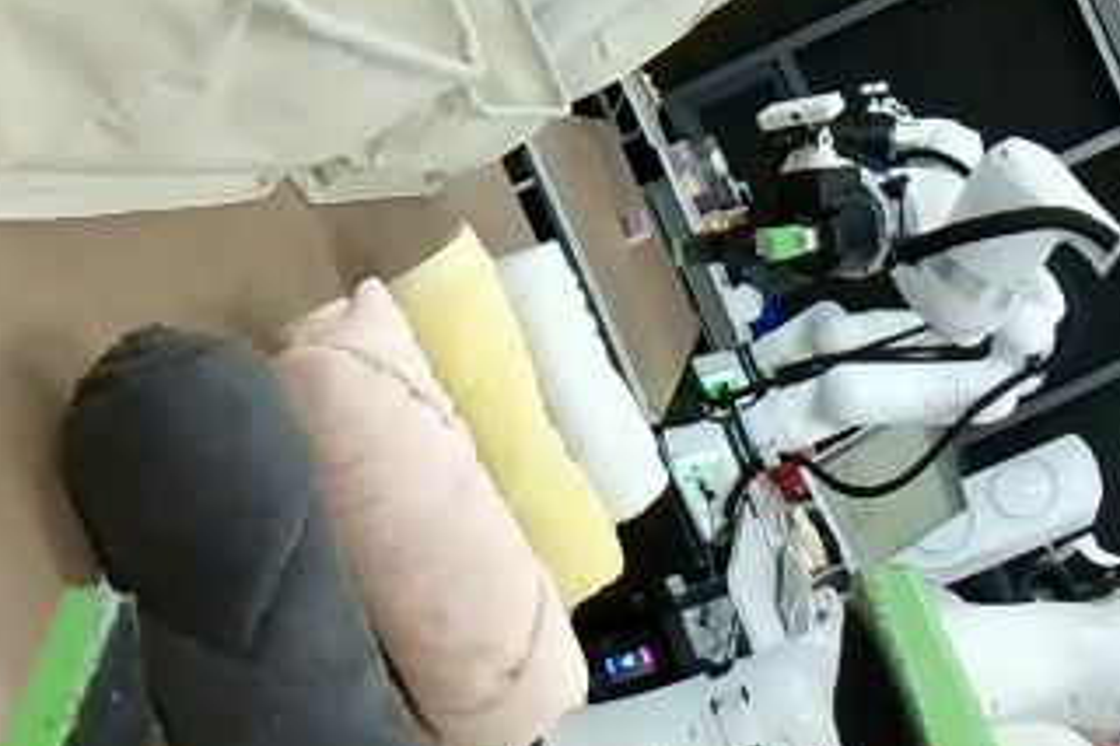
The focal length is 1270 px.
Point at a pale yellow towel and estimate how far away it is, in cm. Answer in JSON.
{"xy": [456, 306], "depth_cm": 69.1}
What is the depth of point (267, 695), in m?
0.359
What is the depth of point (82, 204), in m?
0.469
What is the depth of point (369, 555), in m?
0.533
